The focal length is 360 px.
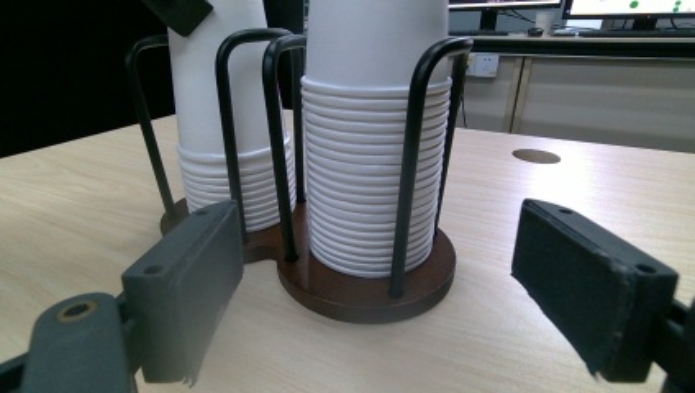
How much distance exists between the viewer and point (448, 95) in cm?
16.8

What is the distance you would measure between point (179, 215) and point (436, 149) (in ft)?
0.62

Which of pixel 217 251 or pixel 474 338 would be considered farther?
pixel 474 338

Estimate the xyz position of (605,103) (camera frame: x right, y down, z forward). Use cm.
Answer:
(100.6, -36.2, 136.8)

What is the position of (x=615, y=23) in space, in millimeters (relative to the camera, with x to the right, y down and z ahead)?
(1176, -759, 1541)

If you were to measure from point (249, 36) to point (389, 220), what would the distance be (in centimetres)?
11.8

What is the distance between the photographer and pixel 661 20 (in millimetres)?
1463

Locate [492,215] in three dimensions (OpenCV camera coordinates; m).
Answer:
(0.114, 0.014, 0.276)

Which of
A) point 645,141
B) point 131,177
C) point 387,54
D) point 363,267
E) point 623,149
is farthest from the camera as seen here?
point 645,141

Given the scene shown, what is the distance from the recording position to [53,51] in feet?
2.00

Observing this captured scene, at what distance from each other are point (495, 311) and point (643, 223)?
0.553 ft

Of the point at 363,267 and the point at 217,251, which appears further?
the point at 363,267

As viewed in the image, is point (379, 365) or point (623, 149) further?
point (623, 149)

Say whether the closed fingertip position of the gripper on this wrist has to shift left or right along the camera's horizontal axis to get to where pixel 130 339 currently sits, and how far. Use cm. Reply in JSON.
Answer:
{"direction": "left", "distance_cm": 5.0}

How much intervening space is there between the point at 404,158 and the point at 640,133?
5.483 ft

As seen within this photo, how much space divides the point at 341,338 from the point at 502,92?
1.56m

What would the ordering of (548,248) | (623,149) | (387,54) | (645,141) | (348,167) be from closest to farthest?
(548,248) < (387,54) < (348,167) < (623,149) < (645,141)

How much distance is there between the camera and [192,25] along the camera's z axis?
0.18 meters

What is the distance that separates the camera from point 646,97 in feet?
4.30

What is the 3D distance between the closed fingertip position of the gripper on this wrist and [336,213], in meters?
0.07

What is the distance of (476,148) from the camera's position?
42.4cm

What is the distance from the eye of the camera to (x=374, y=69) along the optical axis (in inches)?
5.77

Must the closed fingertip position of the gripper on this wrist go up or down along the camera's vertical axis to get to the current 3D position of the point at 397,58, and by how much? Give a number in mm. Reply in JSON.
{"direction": "up", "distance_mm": 65}

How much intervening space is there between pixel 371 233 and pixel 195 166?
11.5 cm

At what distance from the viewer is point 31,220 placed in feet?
0.90

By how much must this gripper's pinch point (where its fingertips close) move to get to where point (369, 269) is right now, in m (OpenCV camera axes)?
(0.003, 0.030, 0.075)

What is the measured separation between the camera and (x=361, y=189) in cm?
16.8
